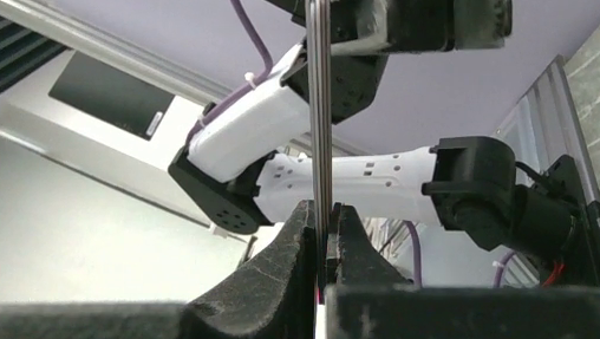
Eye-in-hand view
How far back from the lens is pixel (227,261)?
11.0 feet, roughly.
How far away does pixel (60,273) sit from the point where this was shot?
Roughly 9.8 feet from the viewpoint.
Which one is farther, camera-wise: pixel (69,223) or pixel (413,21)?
Pixel (69,223) lies farther out.
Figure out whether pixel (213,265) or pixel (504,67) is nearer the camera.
Closer: pixel (504,67)
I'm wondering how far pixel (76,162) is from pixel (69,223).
It comes to 1.6 feet.
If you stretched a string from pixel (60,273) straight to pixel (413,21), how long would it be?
Close to 10.3 feet.
